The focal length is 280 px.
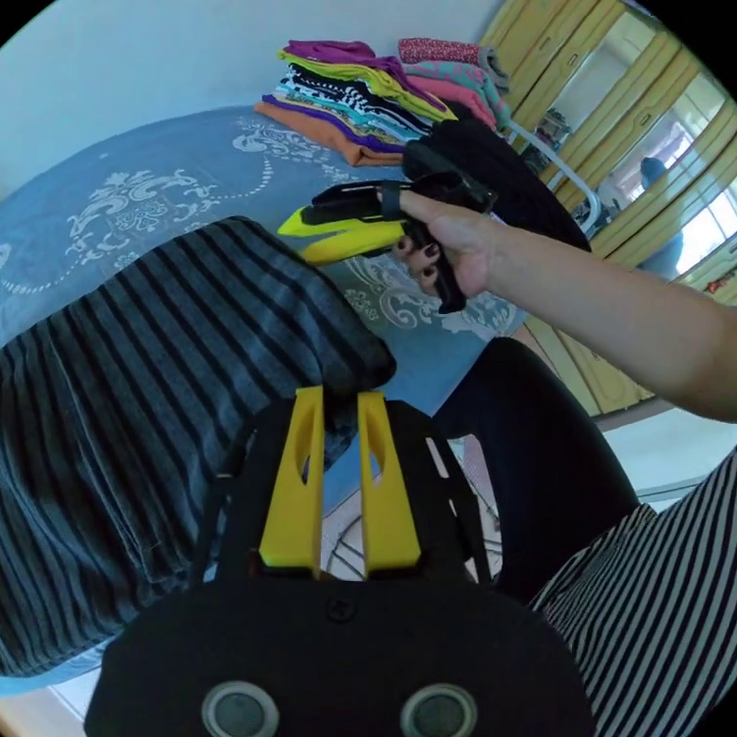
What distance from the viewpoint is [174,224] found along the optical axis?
1.339 ft

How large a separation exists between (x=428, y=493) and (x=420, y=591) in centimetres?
3.2

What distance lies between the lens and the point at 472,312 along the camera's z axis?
0.579m

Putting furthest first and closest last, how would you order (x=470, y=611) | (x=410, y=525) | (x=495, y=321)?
(x=495, y=321) → (x=410, y=525) → (x=470, y=611)

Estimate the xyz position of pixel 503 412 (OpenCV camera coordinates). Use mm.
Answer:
(250, 75, 475)

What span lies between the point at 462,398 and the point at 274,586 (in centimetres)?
53.4

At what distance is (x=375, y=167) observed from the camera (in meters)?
0.691

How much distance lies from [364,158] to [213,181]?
1.323 feet

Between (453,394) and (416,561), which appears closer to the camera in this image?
(416,561)

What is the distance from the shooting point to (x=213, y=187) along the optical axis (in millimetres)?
500

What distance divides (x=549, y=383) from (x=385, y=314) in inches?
13.13

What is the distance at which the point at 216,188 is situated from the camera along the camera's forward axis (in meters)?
0.502

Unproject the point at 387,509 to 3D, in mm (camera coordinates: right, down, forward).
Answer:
(6, 39, 70)

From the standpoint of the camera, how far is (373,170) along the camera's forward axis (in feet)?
2.238

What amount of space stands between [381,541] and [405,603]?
1.9cm

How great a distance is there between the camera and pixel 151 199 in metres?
0.428

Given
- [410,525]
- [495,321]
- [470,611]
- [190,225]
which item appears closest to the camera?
[470,611]

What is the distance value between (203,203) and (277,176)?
0.663 feet

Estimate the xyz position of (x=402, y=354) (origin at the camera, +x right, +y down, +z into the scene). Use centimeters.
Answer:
(5.9, -2.4, 47.4)

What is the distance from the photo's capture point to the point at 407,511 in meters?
0.070

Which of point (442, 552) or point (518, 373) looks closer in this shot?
point (442, 552)

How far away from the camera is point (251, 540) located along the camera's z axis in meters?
0.058

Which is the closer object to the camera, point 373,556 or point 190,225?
point 373,556
